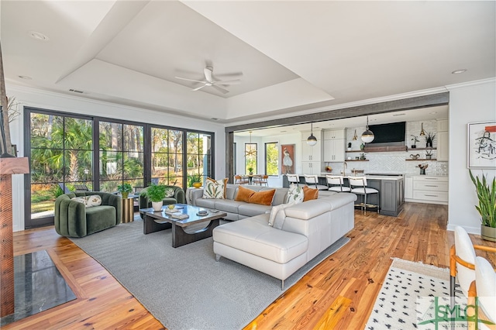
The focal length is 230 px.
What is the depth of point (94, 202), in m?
4.250
